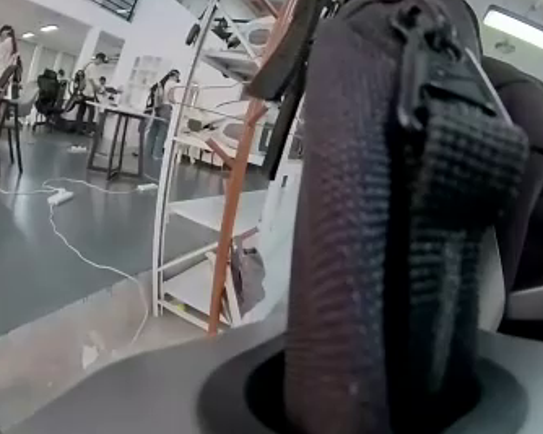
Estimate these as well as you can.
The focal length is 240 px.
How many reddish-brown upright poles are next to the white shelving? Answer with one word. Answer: One
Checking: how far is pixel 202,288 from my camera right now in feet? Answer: 5.2 ft
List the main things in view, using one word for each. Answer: Fabric, zipper, shelves, pole, people, tables, cable, floor
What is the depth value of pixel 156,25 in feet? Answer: 15.2 ft
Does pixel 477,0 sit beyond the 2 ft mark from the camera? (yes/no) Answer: yes
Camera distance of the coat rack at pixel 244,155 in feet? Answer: 2.1 ft
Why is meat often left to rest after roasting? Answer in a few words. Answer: To help it stay juicy
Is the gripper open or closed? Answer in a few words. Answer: Can't tell from this view
